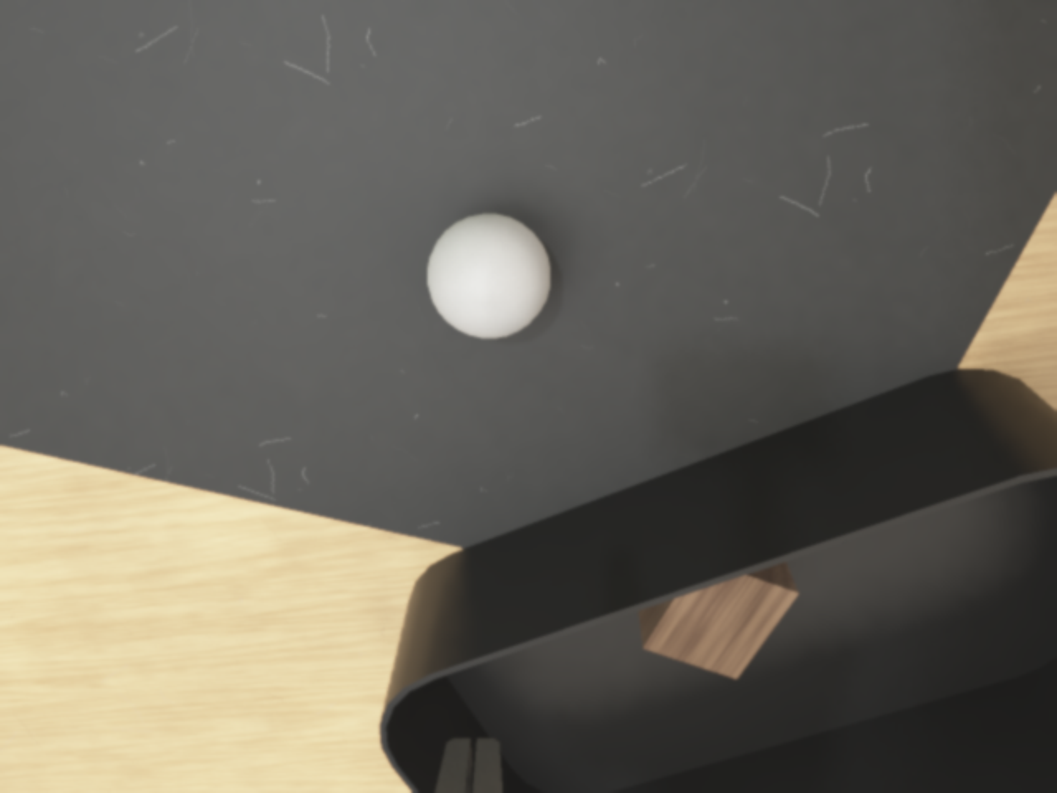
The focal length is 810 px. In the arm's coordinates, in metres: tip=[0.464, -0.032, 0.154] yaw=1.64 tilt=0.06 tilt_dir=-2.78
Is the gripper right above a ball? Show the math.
Ball: at (489, 276)
Where the gripper would land: (519, 323)
Gap right in the image ≈ -0.008 m
Gap up in the image ≈ 0.018 m
Image right, in the arm's axes = (cos(yaw), sin(yaw)) = (cos(1.64), sin(1.64)) = (-0.069, 0.998)
Image up, in the arm's axes = (-sin(yaw), cos(yaw)) = (-0.998, -0.069)
Move = gap right · image right + gap up · image up = -0.008 · (-0.069, 0.998) + 0.018 · (-0.998, -0.069) = (-0.017, -0.009) m
Goal = tip + move = (0.464, -0.032) + (-0.017, -0.009) = (0.447, -0.041) m
Distance to move = √((-0.017)² + (-0.009)²) = 0.019 m
Lined up (within 0.02 m)? 0.019 < 0.02, so yes
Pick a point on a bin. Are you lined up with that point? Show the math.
Bin: at (844, 669)
Where the gripper would land: (519, 323)
Gap right in the image ≈ 0.140 m
Gap up in the image ≈ -0.180 m
Image right, in the arm's axes = (cos(yaw), sin(yaw)) = (cos(1.64), sin(1.64)) = (-0.069, 0.998)
Image up, in the arm's axes = (-sin(yaw), cos(yaw)) = (-0.998, -0.069)
Move = gap right · image right + gap up · image up = 0.140 · (-0.069, 0.998) + (-0.180) · (-0.998, -0.069) = (0.170, 0.152) m
Goal = tip + move = (0.464, -0.032) + (0.170, 0.152) = (0.634, 0.120) m
Distance to move = √(0.170² + 0.152²) = 0.228 m
Lined up (within 0.02 m)? 0.228 ≥ 0.02, so no
